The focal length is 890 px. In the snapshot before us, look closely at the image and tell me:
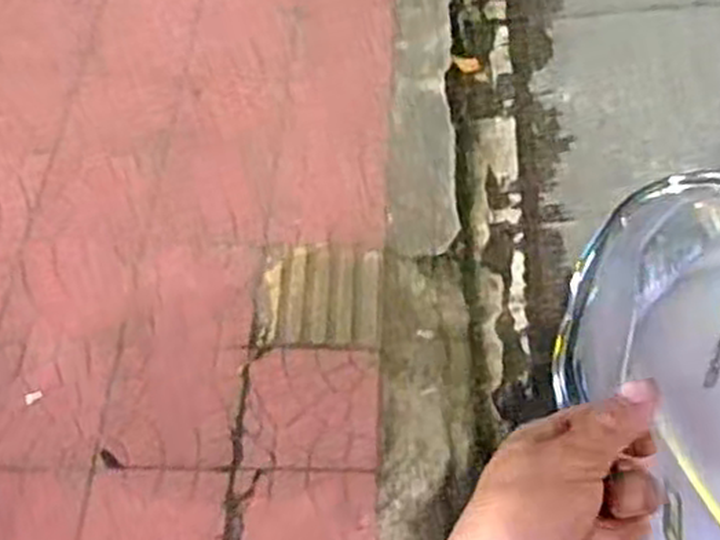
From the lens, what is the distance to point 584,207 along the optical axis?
6.338 feet

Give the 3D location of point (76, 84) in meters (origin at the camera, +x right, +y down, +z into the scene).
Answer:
(-0.655, -0.428, 2.091)

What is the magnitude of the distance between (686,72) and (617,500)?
191.3 cm

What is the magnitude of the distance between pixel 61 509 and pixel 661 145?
145.9cm

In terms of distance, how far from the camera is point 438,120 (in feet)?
6.884

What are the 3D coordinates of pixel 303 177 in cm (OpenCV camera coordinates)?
(-12.2, -20.2, 194.0)

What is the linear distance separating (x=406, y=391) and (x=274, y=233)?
17.44 inches

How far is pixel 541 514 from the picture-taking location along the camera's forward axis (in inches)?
16.62

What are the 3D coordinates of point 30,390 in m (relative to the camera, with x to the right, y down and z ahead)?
(-0.597, 0.219, 1.646)

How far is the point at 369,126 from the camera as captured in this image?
2045mm

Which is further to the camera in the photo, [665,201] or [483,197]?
[483,197]

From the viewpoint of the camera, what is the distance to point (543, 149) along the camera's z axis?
2048 millimetres

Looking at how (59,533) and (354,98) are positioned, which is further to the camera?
(354,98)

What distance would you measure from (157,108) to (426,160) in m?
0.620

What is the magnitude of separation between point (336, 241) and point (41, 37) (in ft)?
3.079

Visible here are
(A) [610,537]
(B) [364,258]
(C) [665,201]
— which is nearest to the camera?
(A) [610,537]

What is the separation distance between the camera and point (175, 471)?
5.139ft

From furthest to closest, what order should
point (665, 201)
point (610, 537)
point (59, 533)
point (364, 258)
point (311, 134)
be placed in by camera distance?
1. point (311, 134)
2. point (364, 258)
3. point (59, 533)
4. point (665, 201)
5. point (610, 537)

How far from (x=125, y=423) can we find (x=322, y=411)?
1.158ft

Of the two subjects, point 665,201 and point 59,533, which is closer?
point 665,201

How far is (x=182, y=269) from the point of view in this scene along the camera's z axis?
1.797 metres

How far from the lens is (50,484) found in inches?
61.42

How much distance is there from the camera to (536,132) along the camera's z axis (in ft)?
6.817
